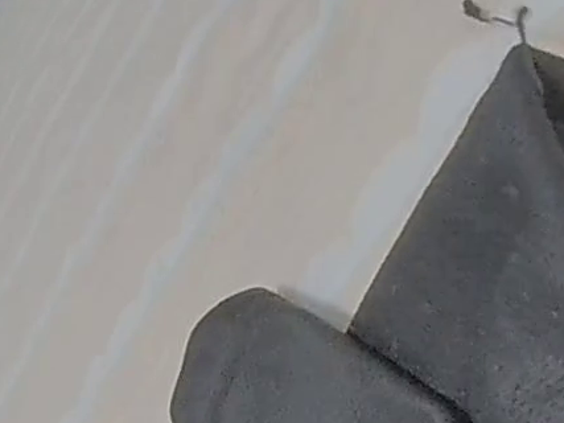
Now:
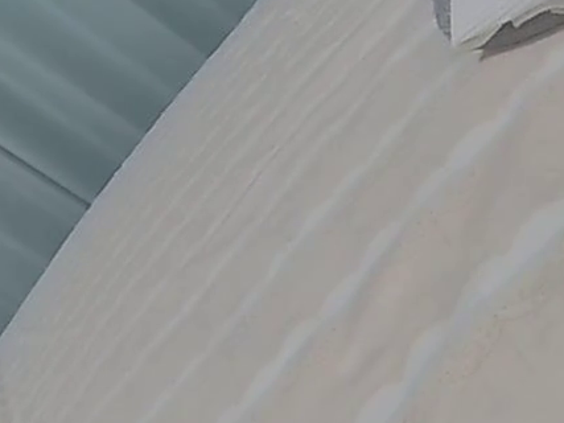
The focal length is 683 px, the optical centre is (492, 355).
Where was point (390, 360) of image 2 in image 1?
[300, 5]
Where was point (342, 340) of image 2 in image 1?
[244, 14]
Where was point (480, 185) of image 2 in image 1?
out of view
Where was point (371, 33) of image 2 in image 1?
out of view
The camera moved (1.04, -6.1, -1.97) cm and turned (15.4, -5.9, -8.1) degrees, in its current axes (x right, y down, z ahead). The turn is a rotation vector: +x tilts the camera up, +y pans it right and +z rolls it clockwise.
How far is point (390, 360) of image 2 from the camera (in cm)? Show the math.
Match in image 1: (300, 5)
Lens distortion: too large to triangulate
Depth by eye ≈ 24.4 cm
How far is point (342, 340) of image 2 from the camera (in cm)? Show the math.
Match in image 1: (244, 14)
Lens distortion: too large to triangulate
Depth by eye ≈ 27.3 cm
